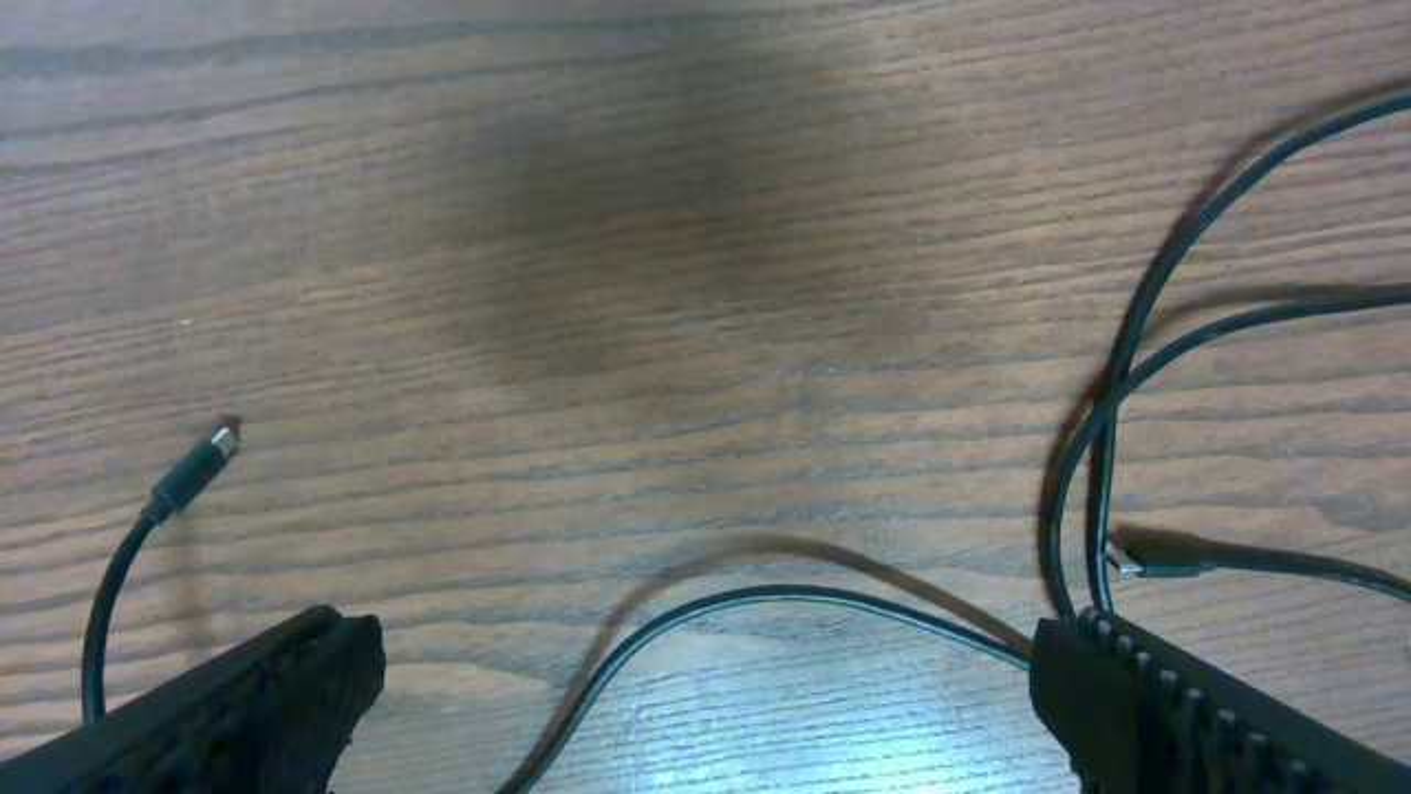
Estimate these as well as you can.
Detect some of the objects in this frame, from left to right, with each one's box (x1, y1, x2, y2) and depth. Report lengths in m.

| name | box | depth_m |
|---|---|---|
| black USB cable | [82, 417, 240, 723] | 0.223 |
| black USB cable | [1107, 527, 1411, 602] | 0.215 |

